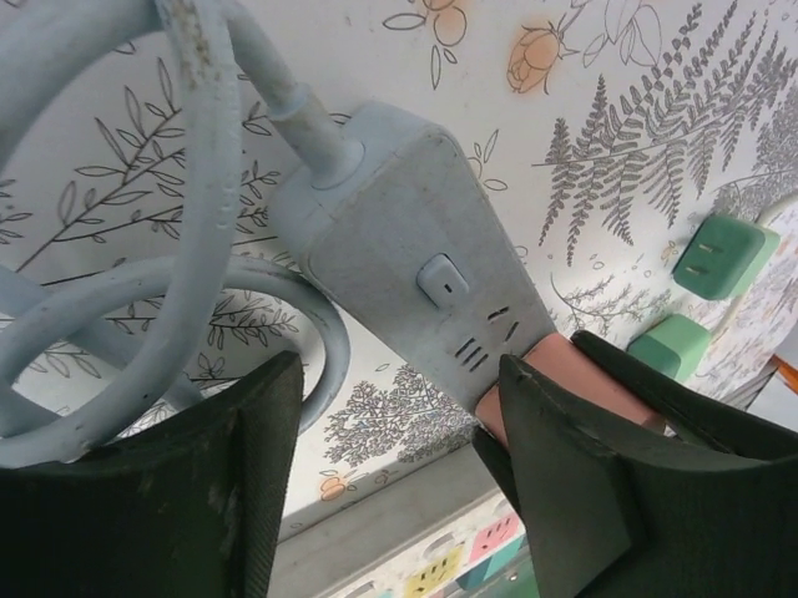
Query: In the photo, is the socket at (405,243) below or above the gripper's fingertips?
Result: above
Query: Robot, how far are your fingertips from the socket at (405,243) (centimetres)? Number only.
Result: 4.9
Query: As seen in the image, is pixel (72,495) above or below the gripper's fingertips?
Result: below
